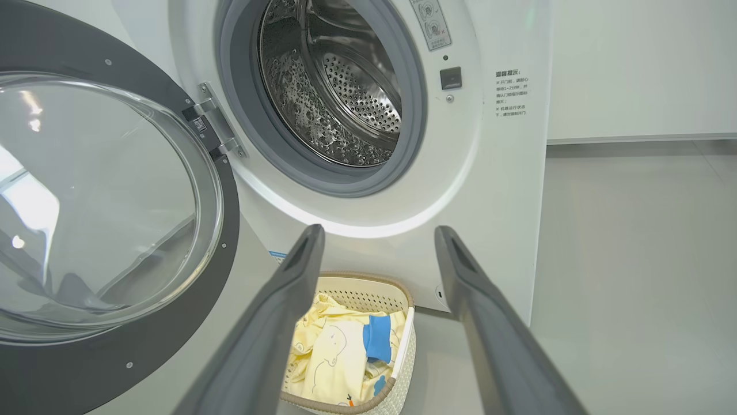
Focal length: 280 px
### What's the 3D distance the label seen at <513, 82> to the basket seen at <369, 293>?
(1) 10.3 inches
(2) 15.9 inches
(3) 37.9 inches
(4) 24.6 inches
(2)

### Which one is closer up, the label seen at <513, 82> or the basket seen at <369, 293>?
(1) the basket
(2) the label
(2)

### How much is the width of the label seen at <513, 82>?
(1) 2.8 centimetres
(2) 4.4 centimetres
(1)

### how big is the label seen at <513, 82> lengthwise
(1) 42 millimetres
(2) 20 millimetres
(1)

